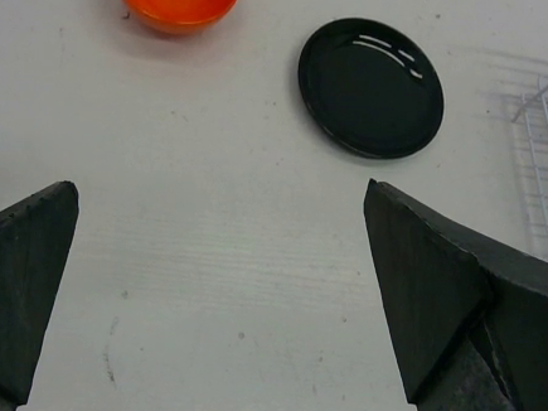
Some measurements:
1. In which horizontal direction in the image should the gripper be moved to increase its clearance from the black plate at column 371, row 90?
left
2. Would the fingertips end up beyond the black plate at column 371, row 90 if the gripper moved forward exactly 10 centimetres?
no
